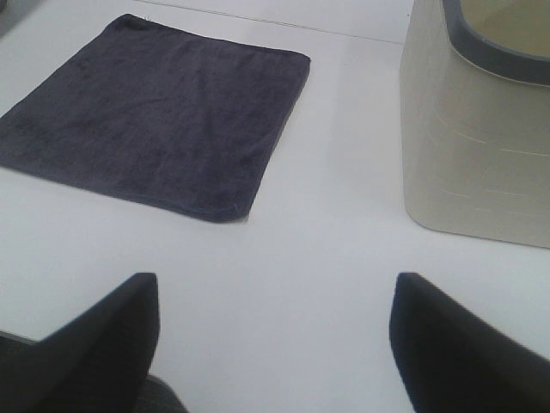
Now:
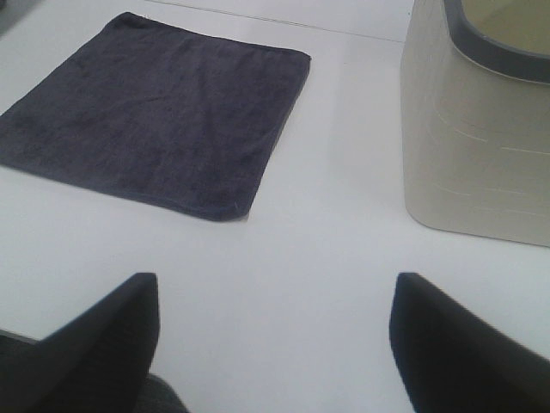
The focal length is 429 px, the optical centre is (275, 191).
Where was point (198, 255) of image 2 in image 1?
[198, 257]
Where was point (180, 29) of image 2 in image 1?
[180, 31]
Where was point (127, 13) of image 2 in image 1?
[127, 15]
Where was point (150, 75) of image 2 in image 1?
[151, 76]
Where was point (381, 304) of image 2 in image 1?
[380, 305]
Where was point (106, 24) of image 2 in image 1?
[107, 26]
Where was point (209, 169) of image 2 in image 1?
[209, 170]
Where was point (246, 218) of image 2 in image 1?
[246, 219]
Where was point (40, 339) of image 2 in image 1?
[39, 340]
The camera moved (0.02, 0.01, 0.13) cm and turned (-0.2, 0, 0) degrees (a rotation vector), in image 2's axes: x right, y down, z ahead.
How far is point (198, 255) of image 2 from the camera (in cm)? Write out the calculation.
Match in image 1: (198, 257)
Lens distortion: small
Corrected for the turn = (198, 257) rotated by (0.2, 0, 0) degrees = (198, 255)
Parallax in x = 198 − 198 = 0 px, too small to triangulate
Estimated depth ≈ 41.3 cm
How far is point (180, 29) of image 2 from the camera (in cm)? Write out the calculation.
Match in image 1: (180, 31)
Lens distortion: small
Corrected for the turn = (180, 31) rotated by (0.2, 0, 0) degrees = (180, 29)
Parallax in x = 180 − 180 = 0 px, too small to triangulate
Estimated depth ≈ 67.4 cm
